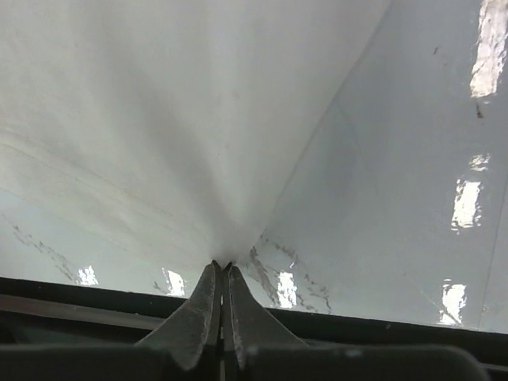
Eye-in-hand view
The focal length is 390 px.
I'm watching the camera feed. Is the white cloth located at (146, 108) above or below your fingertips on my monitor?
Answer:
The white cloth located at (146, 108) appears above the fingertips in the image.
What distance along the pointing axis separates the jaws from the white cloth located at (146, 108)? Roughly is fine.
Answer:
The approach depth from the fingertips to the white cloth located at (146, 108) is about 4 cm.
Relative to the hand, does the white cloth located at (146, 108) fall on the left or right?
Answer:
In the photo, the white cloth located at (146, 108) is found to the left of the gripper.
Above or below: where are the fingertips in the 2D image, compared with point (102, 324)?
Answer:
The fingertips appear above point (102, 324) in the 2D image.
